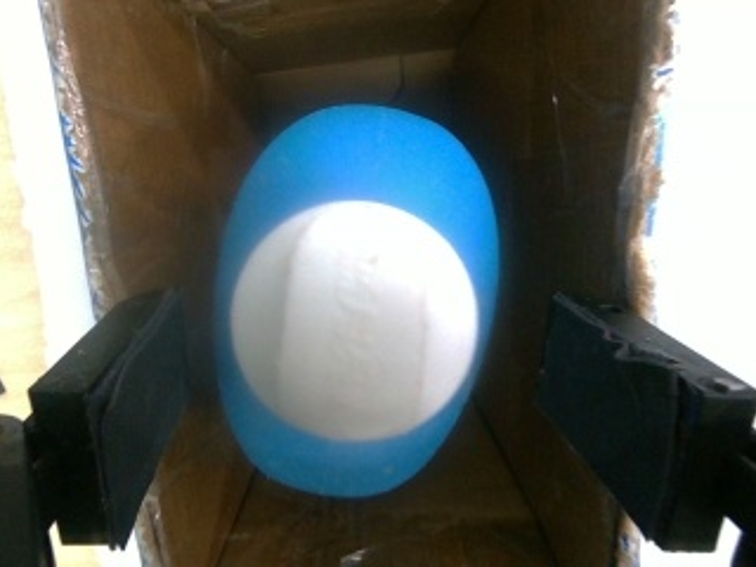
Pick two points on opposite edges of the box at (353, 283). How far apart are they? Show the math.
True span ~ 9.2 cm
Edge pixels: (93, 283), (624, 283)
Apparent span = 624 - 93 = 531 px
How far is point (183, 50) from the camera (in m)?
0.142
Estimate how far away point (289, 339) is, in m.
0.089
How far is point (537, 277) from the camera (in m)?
0.120
